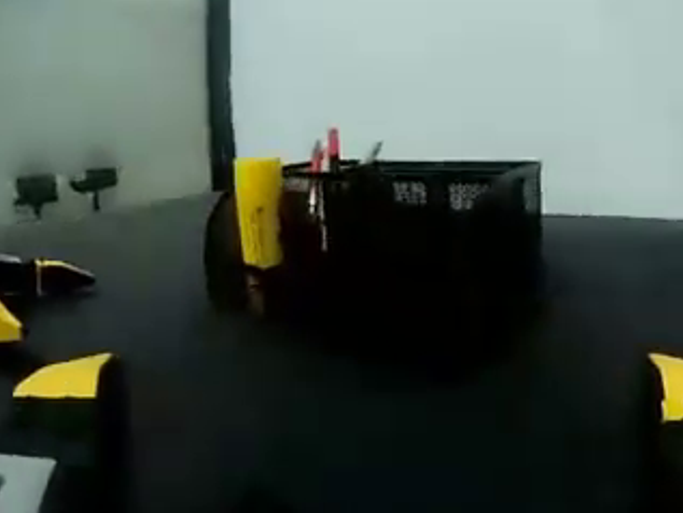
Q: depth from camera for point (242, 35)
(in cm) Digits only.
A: 95.4
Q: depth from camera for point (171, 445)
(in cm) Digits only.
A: 18.5
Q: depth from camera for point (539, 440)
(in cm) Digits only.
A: 16.7
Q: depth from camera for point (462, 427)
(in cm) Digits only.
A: 18.7
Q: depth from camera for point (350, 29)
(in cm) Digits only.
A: 72.9
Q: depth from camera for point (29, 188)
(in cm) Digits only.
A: 79.5
